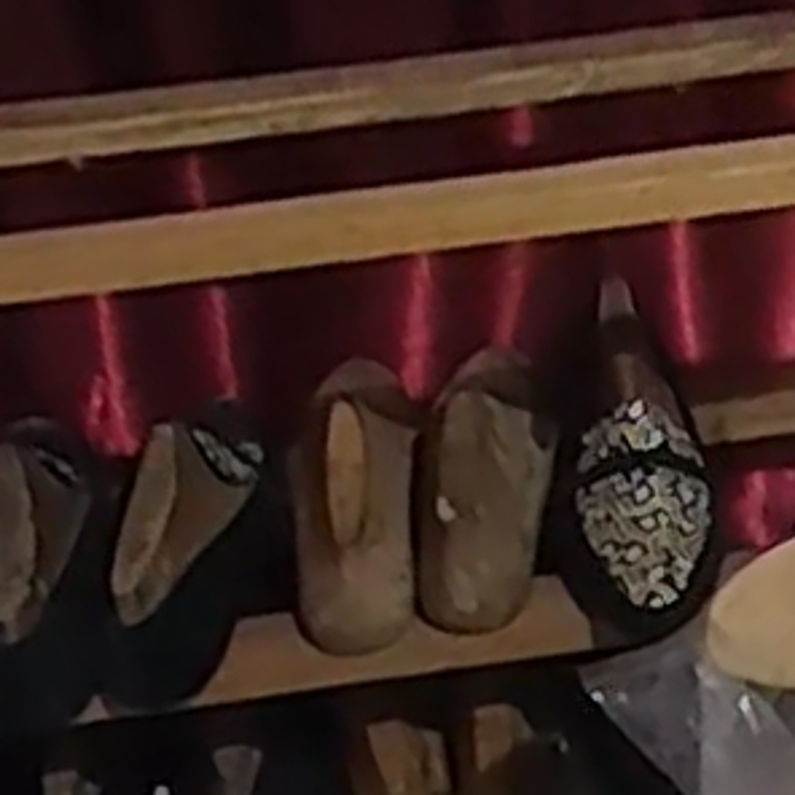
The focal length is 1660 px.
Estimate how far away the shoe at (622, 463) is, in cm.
87.9
